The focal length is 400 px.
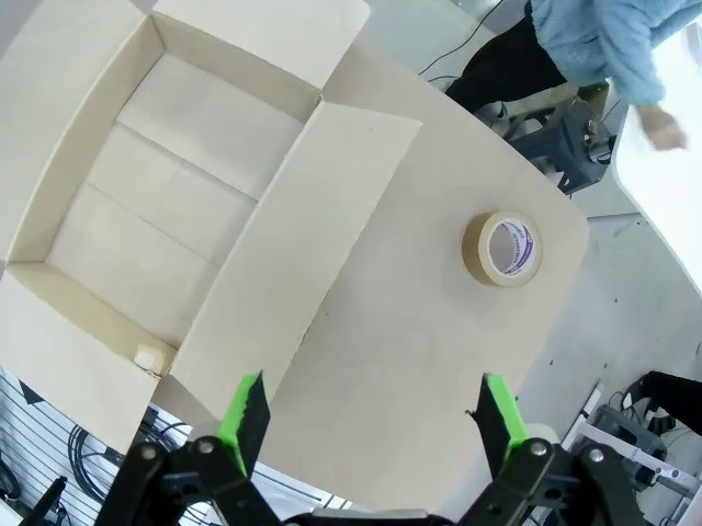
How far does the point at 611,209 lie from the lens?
1701mm

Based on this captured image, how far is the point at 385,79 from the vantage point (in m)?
0.516

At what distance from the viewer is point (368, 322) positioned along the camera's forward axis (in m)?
0.526

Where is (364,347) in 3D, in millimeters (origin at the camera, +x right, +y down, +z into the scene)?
(18, 102, 526)

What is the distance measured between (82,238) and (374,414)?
0.477 metres

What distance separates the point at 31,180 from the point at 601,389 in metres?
2.268

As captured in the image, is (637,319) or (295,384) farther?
(637,319)

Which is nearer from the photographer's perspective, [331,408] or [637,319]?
[331,408]

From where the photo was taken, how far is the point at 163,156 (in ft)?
1.511

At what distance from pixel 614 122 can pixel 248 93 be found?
201.4 cm

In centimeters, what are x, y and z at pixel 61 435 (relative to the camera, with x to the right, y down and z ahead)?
(-56.6, 31.8, 56.5)

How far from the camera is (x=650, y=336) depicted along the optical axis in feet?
5.956

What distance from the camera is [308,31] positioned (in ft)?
1.221

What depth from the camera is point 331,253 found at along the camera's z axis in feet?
1.106

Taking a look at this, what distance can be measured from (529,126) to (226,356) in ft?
5.640

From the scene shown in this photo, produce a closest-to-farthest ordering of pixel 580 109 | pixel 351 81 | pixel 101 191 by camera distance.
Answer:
pixel 101 191
pixel 351 81
pixel 580 109

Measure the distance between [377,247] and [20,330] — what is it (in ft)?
1.560

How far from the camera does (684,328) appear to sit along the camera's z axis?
1.925 m

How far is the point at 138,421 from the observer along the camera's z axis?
37.0 centimetres

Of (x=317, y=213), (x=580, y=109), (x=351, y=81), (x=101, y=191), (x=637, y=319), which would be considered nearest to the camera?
(x=317, y=213)

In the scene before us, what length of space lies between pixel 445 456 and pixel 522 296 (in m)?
0.280

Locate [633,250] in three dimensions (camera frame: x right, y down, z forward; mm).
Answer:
(1544, -123, 1749)

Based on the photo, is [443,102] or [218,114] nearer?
[218,114]
